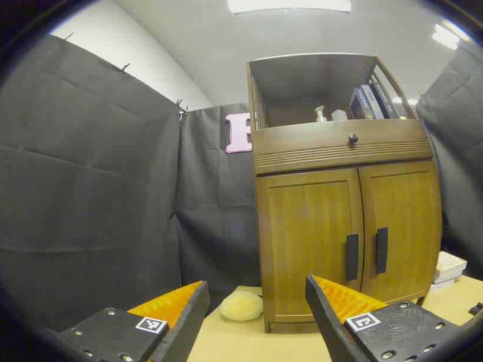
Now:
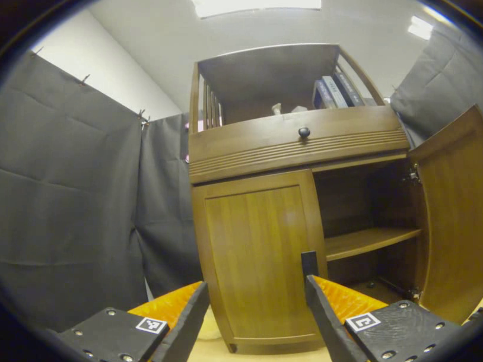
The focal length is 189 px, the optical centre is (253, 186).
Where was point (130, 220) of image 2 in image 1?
[169, 205]
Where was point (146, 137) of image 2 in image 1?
[185, 126]
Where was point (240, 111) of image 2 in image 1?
[281, 109]
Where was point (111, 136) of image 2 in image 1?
[152, 123]
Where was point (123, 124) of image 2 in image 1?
[163, 113]
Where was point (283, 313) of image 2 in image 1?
hidden
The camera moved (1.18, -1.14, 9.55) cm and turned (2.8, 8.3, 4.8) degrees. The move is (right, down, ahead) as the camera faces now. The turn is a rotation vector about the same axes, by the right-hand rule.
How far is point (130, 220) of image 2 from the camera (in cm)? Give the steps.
Match in image 1: (169, 205)
Lens distortion: too large to triangulate
Depth ~ 82.8 cm
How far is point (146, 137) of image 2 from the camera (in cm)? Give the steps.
Match in image 1: (185, 126)
Lens distortion: too large to triangulate
Depth ~ 108.5 cm
